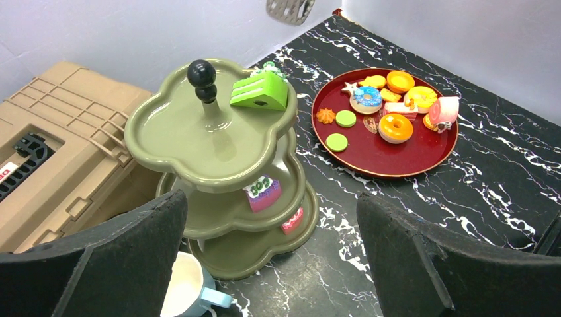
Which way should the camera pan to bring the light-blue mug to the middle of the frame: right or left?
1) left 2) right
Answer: 1)
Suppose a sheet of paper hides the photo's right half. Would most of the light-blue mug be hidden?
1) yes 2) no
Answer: 2)
